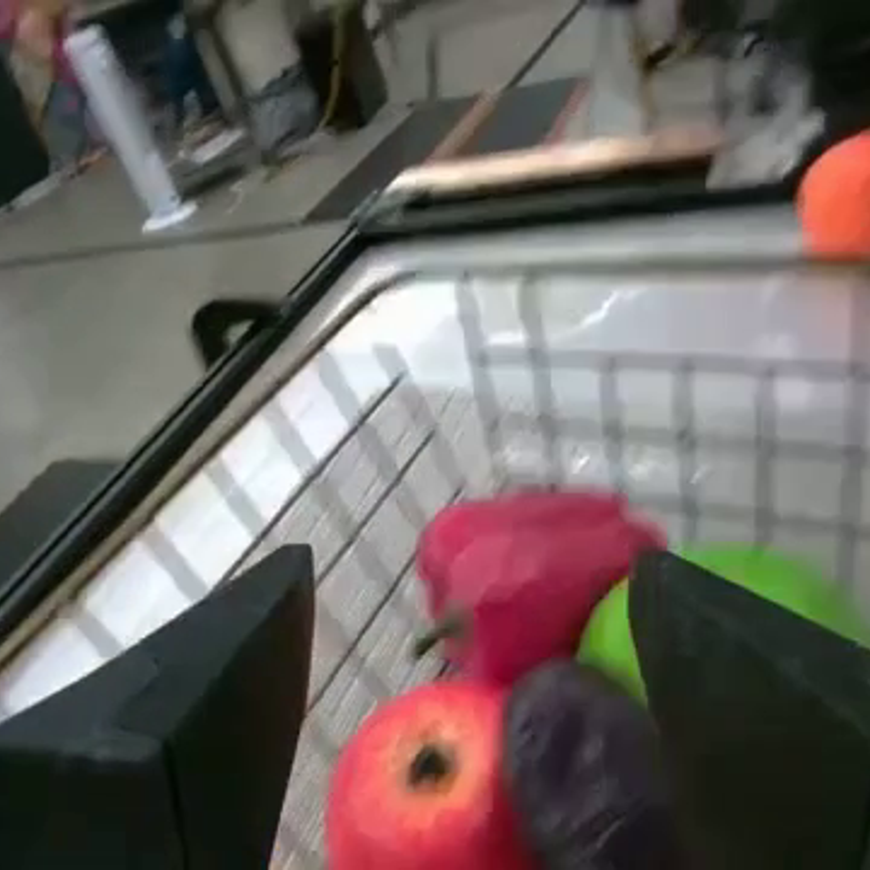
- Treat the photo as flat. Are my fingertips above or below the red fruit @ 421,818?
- Above.
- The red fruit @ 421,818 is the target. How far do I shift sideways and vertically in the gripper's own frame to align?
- 0.6 cm left, then 9.1 cm down.
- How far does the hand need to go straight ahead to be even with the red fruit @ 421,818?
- Approx. 4.7 cm.
